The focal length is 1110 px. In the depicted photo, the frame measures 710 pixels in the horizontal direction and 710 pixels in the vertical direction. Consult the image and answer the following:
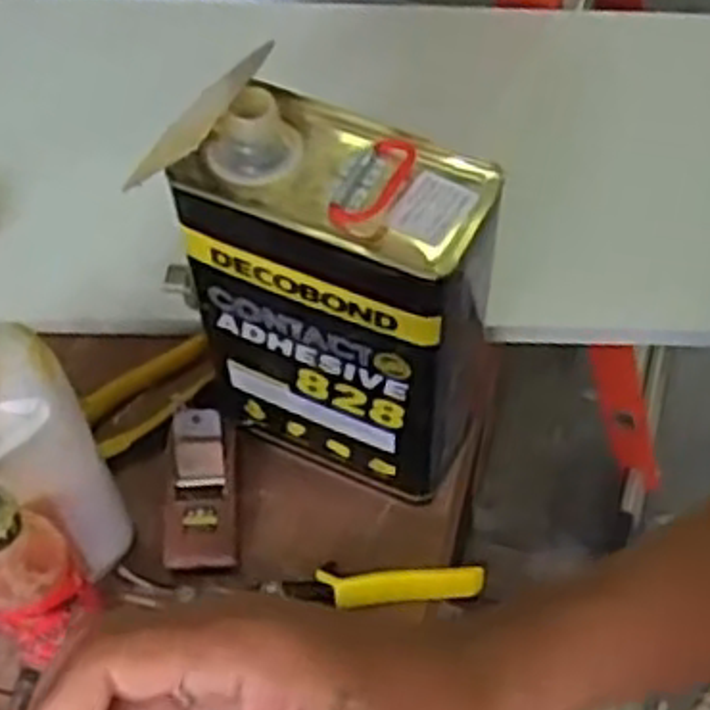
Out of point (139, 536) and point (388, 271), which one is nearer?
point (388, 271)

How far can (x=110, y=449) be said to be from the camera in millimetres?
749

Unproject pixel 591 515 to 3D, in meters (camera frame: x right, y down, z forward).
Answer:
(0.359, 0.242, 1.641)

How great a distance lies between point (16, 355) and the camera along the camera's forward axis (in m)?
0.566

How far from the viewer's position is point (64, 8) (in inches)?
39.70

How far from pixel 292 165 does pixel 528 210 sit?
1.431 ft

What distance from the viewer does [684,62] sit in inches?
38.68

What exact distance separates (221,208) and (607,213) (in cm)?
50.0

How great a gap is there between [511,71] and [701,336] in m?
0.334

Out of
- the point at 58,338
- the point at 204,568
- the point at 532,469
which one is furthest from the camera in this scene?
the point at 532,469

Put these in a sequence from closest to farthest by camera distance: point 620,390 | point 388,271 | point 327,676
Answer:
point 327,676 < point 388,271 < point 620,390

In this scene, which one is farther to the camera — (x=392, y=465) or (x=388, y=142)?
(x=392, y=465)

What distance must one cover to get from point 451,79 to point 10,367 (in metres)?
0.580

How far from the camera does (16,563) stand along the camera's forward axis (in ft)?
1.877

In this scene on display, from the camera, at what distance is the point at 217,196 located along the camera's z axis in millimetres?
589

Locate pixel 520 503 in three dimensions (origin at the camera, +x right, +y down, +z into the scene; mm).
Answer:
(244, 218, 1598)

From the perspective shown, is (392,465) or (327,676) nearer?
(327,676)

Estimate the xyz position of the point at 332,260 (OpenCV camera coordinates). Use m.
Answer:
(-0.010, -0.048, 0.571)

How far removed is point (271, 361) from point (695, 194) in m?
0.479

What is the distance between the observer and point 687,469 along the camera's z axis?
5.016 feet

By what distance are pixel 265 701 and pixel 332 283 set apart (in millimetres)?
303

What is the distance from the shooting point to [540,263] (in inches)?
38.49

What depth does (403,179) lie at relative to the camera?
0.599m
